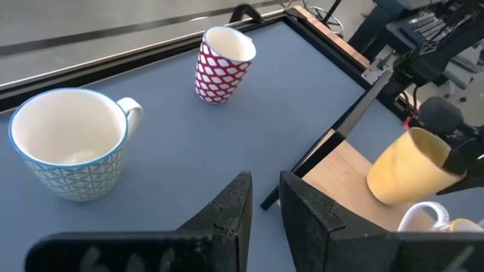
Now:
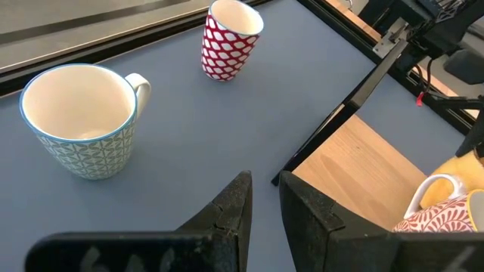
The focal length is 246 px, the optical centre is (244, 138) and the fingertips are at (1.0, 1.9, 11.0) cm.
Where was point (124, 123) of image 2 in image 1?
[113, 148]
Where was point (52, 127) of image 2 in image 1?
[40, 151]
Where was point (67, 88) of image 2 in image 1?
[59, 111]
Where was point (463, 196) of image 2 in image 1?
[447, 226]
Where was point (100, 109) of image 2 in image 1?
[90, 132]
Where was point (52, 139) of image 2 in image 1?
[39, 164]
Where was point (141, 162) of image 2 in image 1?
[130, 183]
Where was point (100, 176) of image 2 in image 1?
[87, 199]
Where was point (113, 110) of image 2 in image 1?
[103, 134]
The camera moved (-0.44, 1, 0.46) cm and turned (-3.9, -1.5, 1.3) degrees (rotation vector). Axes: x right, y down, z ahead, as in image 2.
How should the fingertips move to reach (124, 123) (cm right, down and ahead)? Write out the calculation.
In image 1: (113, 148)
Lens distortion: small, but the point shifts too little to triangulate reliably
Estimated depth ~ 20.8 cm
Right of the camera = (x - centre x) * depth / focal length = (124 - 244) * 20.8 / 246 = -10.1 cm
Down from the camera = (y - centre y) * depth / focal length = (123 - 138) * 20.8 / 246 = -1.3 cm
Offset = (right, down, depth) - fingertips = (-10.1, -1.3, 20.8) - (1.0, 1.9, 11.0) = (-11.1, -3.2, 9.8) cm
Would closing now pinch that exact spot? no
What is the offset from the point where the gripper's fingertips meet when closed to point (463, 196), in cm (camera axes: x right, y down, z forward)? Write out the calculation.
In image 1: (447, 226)
Lens distortion: small
Corrected for the turn = (447, 226) rotated by (3.9, 1.5, -1.3) degrees = (455, 205)
Shift in y = 205 - 196 = 9 px, too small to triangulate
Estimated depth ~ 24.9 cm
Right of the camera ~ 22.6 cm
Down from the camera ~ 6.0 cm
Offset = (right, down, depth) - fingertips = (22.6, 6.0, 24.9) - (1.0, 1.9, 11.0) = (21.6, 4.1, 13.9) cm
Would closing now pinch that exact spot? no
